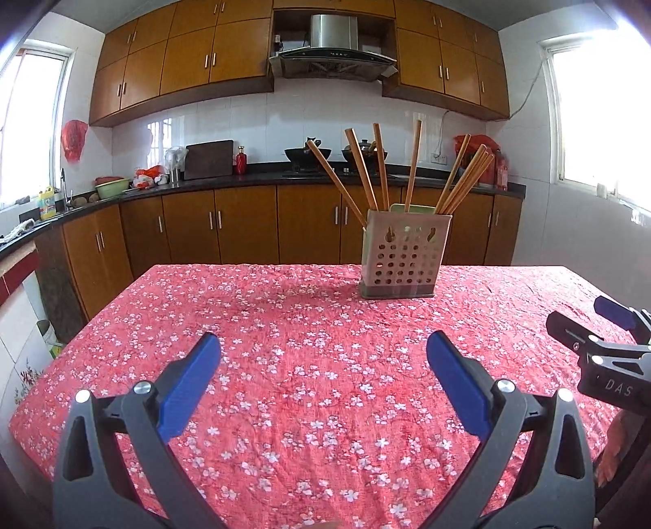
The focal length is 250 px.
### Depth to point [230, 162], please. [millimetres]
1737

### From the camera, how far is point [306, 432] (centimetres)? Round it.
18

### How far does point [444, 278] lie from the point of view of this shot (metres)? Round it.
0.47

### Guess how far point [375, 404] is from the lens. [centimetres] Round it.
21

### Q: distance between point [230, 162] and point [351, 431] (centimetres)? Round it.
197

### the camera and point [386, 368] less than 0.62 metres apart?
Yes.

